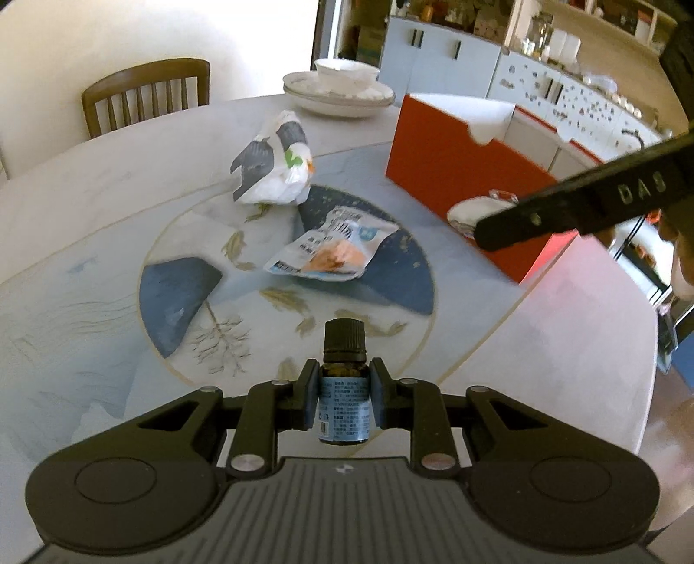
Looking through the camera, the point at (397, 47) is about 195.7cm away.
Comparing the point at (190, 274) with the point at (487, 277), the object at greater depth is the point at (487, 277).
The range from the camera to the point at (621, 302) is 30.2cm.
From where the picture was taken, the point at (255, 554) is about 3.7cm away.
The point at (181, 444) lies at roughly 6.2cm from the camera.
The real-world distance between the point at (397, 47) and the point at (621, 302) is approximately 251.5cm.
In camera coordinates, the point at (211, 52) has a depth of 85.5cm.
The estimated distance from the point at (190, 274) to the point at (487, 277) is 26.0cm.
